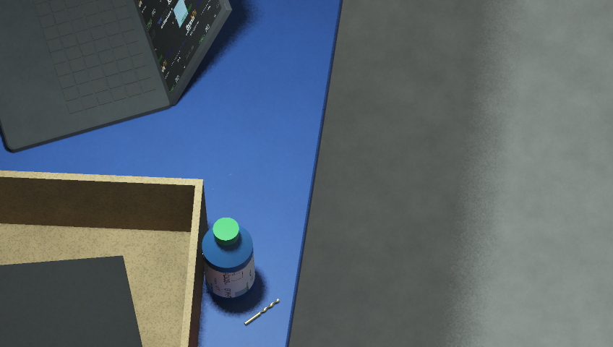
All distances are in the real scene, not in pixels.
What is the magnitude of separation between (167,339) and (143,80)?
0.358 metres

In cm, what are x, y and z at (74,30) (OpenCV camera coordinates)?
(-29.4, -18.1, 317.1)

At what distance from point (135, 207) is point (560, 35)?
4.572 ft

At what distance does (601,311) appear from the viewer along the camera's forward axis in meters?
3.947

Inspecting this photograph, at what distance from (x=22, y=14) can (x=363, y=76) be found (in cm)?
108.5

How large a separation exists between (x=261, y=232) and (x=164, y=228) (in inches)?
4.63

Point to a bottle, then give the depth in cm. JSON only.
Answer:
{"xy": [228, 261], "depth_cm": 290.8}

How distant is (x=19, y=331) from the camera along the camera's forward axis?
287.3 centimetres

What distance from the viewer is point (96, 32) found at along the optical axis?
3.169 meters

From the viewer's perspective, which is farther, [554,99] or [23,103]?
[554,99]

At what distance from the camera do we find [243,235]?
2914 mm

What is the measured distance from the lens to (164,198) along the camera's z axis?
2967mm

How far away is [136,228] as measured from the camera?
9.960 feet

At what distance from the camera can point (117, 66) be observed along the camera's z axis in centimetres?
314.5

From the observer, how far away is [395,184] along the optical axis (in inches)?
160.06

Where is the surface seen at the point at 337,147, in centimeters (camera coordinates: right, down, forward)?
(5.0, -4.2, 410.1)

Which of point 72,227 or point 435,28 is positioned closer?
point 72,227

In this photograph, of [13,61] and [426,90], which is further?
[426,90]
